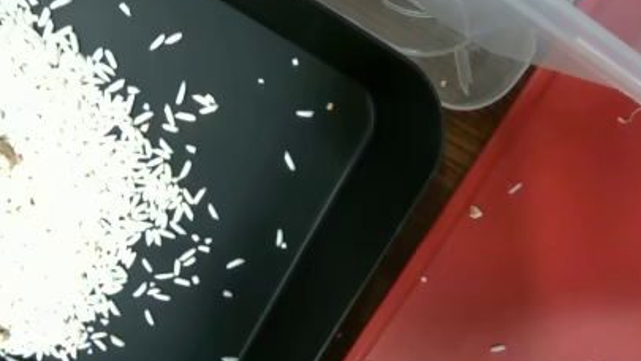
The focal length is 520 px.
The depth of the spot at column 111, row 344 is 7.5 in.
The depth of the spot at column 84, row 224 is 6.9 in.
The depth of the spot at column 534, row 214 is 8.0 in.
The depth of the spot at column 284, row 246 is 7.5 in.
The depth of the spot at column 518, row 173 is 7.8 in.
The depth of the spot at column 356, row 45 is 5.9 in.
